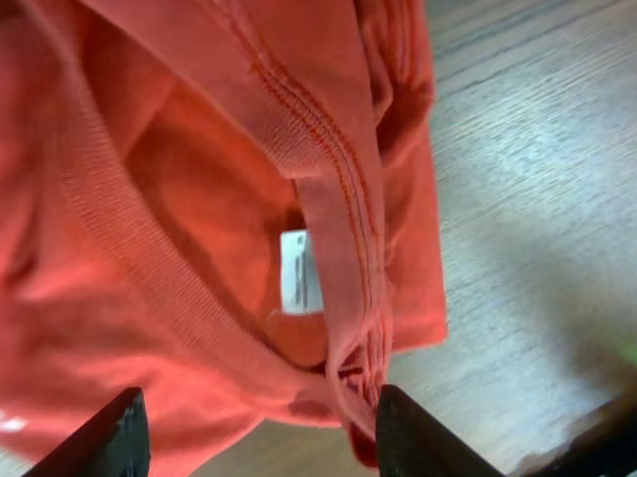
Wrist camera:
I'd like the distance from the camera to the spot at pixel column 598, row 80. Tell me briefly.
Estimated at 10.0 inches.
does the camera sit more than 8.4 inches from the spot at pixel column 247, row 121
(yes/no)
No
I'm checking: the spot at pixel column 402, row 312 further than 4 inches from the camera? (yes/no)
Yes
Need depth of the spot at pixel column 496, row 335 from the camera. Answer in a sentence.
It's 12.0 inches away.
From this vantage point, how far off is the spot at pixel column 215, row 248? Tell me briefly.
Looks like 6.5 inches.
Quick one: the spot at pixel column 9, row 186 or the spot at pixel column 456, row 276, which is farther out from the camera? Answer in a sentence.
The spot at pixel column 456, row 276 is the more distant one.
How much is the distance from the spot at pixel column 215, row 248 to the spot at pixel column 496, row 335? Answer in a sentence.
My estimate is 8.3 inches.
